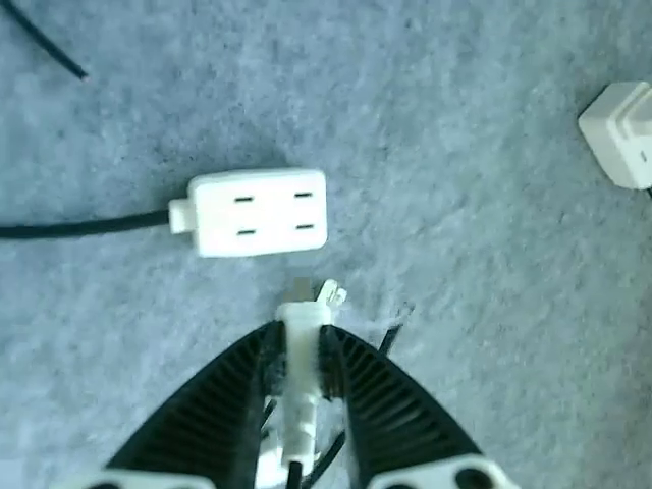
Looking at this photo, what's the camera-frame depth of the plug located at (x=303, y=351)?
About 13 centimeters from the camera.
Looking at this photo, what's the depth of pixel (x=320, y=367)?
About 12 centimeters from the camera.
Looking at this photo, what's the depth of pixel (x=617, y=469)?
About 35 centimeters from the camera.
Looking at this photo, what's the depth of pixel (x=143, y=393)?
About 19 centimeters from the camera.
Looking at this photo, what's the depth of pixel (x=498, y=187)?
About 23 centimeters from the camera.
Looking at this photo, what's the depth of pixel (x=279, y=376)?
About 12 centimeters from the camera.
